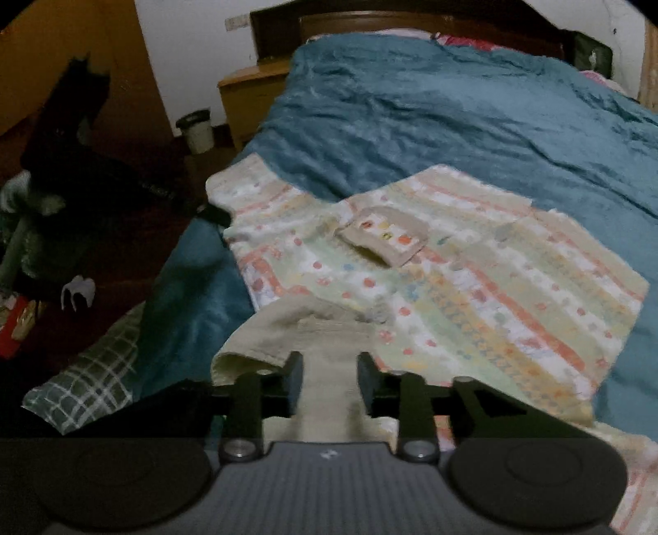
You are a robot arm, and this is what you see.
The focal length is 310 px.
### Looking at this photo, what's the depth of the shirt at column 452, row 280 (cm)? Answer in JSON.
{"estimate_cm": 24.8}

### Is the bed at column 452, row 115 farther from the camera than the surface at column 258, row 329, or is it the other way around? Answer in JSON.
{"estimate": "bed at column 452, row 115"}

### Determine whether the surface at column 581, row 243 or the surface at column 177, row 163 is closer to the camera. Answer in JSON.
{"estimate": "surface at column 581, row 243"}

### What's the z-distance of the surface at column 367, row 137 from the camera (cm)? Answer in JSON.
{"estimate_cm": 52.3}

